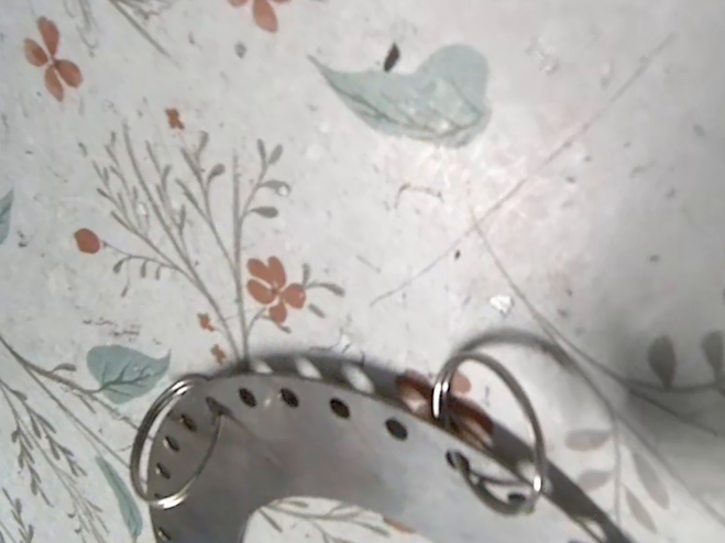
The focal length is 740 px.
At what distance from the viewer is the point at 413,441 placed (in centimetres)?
13.0

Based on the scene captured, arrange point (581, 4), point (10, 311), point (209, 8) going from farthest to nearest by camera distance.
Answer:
point (10, 311) → point (209, 8) → point (581, 4)

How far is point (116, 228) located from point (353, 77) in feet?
0.230

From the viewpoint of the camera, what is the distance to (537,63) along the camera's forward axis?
3.47 inches

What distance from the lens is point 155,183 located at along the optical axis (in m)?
0.142

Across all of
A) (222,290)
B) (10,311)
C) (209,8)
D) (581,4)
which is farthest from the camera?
(10,311)

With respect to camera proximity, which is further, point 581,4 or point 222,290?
point 222,290

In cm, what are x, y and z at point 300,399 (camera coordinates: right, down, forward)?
(-1.0, 2.1, 14.2)

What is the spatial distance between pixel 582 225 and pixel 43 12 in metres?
0.104

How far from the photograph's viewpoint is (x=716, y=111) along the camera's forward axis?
0.078 metres

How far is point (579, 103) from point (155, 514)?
0.149 m

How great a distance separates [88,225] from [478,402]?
8.9 centimetres

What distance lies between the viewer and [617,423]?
10.5 centimetres

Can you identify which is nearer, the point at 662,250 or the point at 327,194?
the point at 662,250

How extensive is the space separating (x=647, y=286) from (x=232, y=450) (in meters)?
0.099

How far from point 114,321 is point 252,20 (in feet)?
0.269

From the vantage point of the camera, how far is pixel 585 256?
0.096 metres

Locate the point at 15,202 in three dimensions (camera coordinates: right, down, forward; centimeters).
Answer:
(-7.4, -1.5, 17.3)

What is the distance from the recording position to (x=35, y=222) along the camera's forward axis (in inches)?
6.74

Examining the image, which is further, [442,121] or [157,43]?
[157,43]

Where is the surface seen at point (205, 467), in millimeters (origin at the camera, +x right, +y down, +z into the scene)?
(-33, 39, 172)

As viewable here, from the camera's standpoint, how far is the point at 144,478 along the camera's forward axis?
191mm

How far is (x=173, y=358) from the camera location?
0.536 feet
